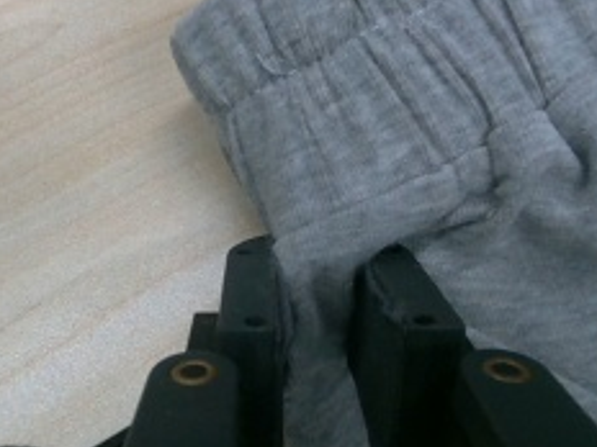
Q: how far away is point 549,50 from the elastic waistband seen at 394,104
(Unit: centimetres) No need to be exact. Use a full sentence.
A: Measured point to point, the elastic waistband seen at 394,104 and point 549,50 are 3 centimeters apart.
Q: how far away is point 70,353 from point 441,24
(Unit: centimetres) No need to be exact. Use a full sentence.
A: Measured point to point, point 441,24 and point 70,353 are 9 centimeters apart.
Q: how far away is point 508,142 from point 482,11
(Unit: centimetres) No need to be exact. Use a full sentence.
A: Measured point to point, point 482,11 and point 508,142 are 2 centimeters apart.
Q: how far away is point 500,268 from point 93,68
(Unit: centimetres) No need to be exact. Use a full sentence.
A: Measured point to point, point 93,68 and point 500,268 are 10 centimeters apart.
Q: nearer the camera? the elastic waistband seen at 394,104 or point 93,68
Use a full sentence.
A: Comparing the elastic waistband seen at 394,104 with point 93,68, the nearer to the camera is the elastic waistband seen at 394,104.
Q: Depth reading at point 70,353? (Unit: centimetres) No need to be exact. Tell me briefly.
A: The z-distance from the camera to point 70,353 is 11 centimeters.
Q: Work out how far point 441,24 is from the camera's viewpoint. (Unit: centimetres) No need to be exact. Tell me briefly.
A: The scene depth at point 441,24 is 9 centimeters.
